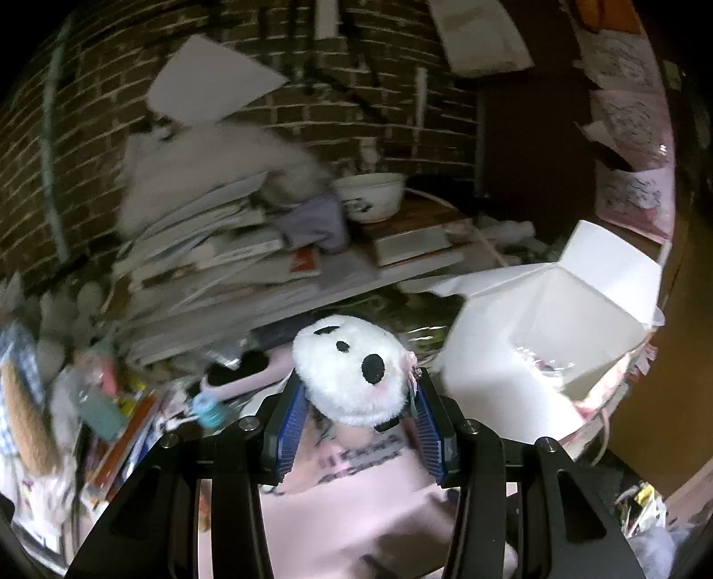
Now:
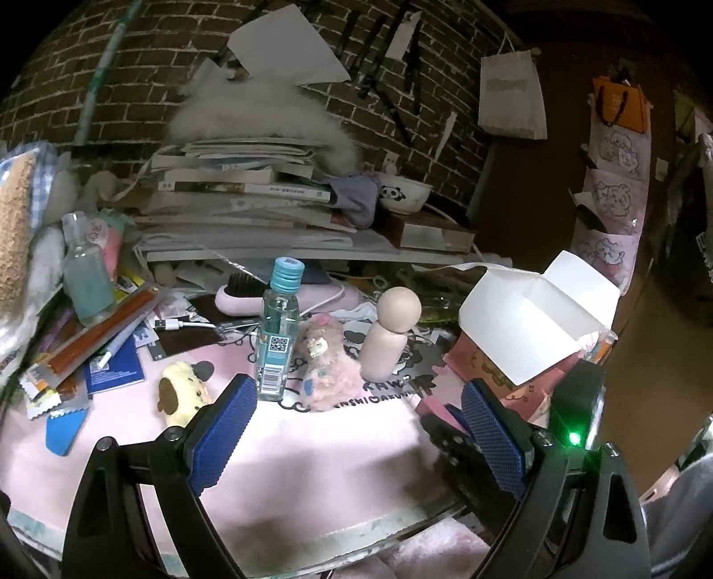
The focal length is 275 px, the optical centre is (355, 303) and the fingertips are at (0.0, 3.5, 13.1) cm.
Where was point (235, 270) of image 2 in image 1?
[209, 359]
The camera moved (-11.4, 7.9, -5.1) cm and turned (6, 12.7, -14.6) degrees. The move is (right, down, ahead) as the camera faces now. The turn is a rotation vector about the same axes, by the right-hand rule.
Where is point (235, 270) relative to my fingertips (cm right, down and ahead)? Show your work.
Same point in image 1: (209, 359)
Lens distortion: too large to triangulate
Depth ≈ 29.2 cm
Right of the camera ≈ -13.8 cm
Down from the camera ≈ -3.9 cm
From the fingertips = (right, down, depth) - fingertips = (-13.8, -3.9, 29.2) - (0.0, 3.5, 13.1) = (-13.8, -7.4, 16.1) cm
Between the fingers? no
